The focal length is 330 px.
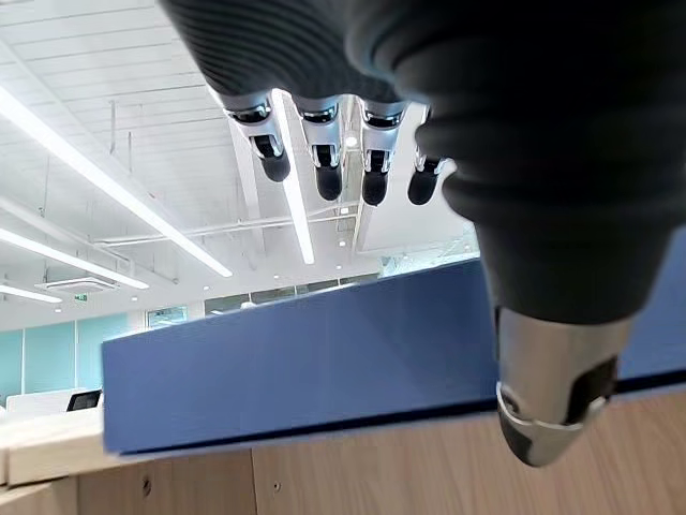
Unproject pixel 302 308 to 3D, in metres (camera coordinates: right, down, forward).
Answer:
(-0.015, 0.010, 0.105)

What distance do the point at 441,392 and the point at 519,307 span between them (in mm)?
39

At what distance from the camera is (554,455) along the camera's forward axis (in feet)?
0.25

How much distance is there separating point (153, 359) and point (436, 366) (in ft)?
0.29

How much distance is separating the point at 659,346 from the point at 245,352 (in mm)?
115

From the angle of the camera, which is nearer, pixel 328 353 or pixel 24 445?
pixel 328 353

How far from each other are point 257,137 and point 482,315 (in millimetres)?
116

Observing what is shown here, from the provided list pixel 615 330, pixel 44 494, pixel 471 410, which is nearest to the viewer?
pixel 615 330

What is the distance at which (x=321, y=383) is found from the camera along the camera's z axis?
0.10 m

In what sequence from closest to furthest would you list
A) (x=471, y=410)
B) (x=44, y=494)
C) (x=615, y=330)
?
(x=615, y=330)
(x=471, y=410)
(x=44, y=494)

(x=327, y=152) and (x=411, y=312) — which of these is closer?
(x=411, y=312)

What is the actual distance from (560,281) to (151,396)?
115mm

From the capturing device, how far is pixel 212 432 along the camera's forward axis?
0.10m

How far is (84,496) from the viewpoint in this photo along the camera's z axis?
155mm

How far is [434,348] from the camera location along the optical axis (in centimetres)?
9.5

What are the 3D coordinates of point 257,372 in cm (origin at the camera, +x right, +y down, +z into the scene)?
(-2.8, 3.0, 10.3)

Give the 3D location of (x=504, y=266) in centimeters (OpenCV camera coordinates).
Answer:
(2.8, -0.2, 6.1)

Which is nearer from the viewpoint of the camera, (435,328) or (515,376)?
(515,376)

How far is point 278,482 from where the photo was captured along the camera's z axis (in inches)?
14.42

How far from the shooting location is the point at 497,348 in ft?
0.24

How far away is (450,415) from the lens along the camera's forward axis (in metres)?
0.09

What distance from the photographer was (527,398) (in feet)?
0.24
